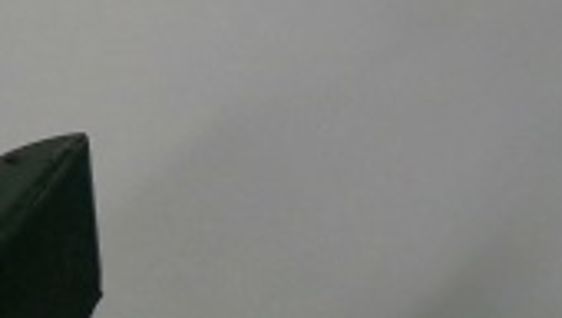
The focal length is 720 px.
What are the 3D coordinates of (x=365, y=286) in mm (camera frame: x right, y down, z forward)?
(20, 29, 167)

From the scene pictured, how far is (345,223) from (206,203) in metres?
0.038

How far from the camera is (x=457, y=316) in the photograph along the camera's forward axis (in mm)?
157

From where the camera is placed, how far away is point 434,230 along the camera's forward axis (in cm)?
16.9

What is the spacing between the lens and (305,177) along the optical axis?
186mm

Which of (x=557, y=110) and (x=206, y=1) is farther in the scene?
(x=206, y=1)

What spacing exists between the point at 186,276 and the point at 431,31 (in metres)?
0.094

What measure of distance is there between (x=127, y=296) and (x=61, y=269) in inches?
3.78

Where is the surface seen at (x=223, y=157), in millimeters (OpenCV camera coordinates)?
(-16, -1, 197)

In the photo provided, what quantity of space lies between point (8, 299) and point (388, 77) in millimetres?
136

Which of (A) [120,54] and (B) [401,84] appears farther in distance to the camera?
(A) [120,54]

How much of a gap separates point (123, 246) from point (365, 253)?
0.065 metres

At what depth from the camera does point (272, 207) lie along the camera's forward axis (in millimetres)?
185

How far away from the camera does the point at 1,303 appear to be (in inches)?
2.98

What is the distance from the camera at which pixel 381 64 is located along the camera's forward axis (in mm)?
197

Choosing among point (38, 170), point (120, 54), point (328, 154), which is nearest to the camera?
point (38, 170)

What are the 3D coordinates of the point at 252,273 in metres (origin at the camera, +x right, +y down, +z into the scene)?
(-0.007, 0.028, 0.177)

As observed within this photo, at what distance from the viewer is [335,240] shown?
0.175m

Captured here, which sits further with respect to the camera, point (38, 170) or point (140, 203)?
point (140, 203)

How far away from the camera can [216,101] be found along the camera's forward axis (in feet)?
0.681

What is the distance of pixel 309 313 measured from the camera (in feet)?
0.550

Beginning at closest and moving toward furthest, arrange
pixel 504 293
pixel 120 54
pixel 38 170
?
pixel 38 170, pixel 504 293, pixel 120 54

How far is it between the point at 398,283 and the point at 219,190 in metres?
0.054
